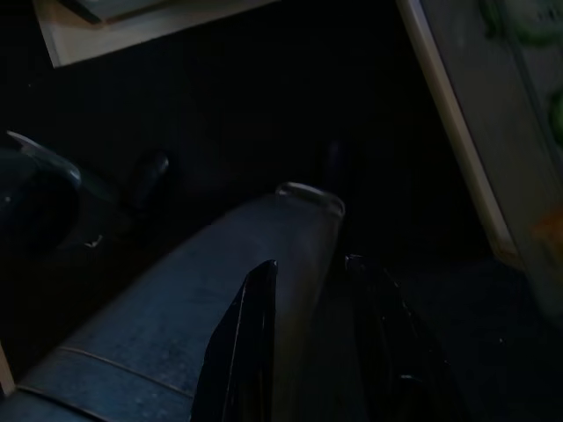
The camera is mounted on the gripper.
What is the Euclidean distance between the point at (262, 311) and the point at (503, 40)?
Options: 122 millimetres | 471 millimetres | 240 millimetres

240 millimetres

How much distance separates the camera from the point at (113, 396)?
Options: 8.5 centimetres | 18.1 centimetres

8.5 centimetres

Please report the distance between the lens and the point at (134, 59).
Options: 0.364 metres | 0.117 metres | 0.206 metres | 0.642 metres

0.642 metres

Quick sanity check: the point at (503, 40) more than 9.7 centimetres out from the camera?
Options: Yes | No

Yes

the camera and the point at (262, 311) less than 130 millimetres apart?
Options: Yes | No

Yes

